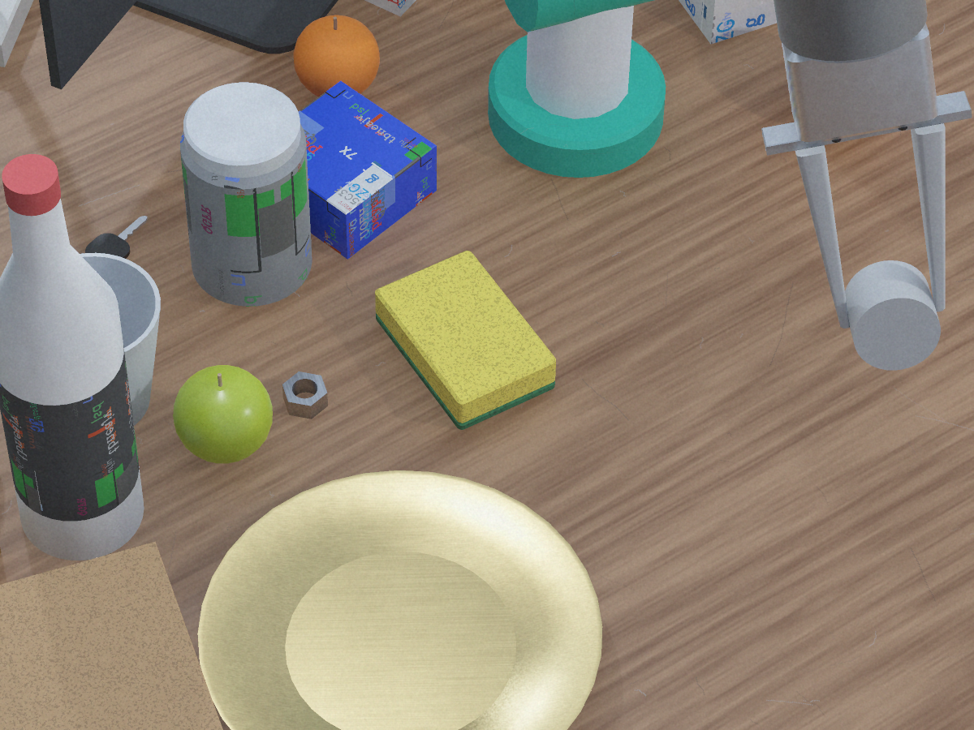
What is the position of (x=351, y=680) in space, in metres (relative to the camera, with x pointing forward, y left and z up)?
(1.729, 0.080, -0.186)

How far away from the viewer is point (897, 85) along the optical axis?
147.1 centimetres

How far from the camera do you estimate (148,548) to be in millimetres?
1705

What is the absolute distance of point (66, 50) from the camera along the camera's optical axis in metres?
1.925

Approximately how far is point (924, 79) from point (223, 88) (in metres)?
0.547

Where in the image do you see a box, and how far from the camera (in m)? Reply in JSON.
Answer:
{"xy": [361, 169], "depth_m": 1.939}

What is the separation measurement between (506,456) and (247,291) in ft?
0.677

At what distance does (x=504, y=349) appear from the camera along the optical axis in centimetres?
186.2

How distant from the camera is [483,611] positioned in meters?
1.762

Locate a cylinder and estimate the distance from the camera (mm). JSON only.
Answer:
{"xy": [892, 315], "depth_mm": 1551}

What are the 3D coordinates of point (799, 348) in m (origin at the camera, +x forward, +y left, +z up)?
(1.903, -0.202, 0.011)

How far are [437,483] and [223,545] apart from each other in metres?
0.137

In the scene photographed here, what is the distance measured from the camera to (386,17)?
2.098 meters

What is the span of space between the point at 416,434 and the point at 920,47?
51.3 cm

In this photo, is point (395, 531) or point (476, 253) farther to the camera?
point (476, 253)

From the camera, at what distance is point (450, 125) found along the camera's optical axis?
2.029m

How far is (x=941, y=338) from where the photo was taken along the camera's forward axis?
1.910m

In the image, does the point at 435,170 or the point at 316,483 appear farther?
the point at 435,170

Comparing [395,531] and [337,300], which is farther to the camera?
[337,300]
